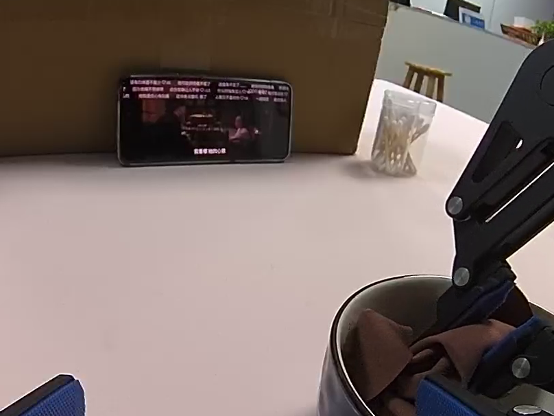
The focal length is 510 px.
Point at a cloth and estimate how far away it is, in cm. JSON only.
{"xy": [387, 351], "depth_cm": 17.4}
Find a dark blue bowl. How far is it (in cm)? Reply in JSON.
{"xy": [343, 398], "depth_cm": 13.9}
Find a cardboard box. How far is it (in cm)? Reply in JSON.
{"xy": [154, 0], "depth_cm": 38.2}
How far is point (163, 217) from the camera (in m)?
0.339
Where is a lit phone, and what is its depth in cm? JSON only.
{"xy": [203, 120], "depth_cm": 43.1}
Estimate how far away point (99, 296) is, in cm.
24.8
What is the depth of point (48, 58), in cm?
37.1
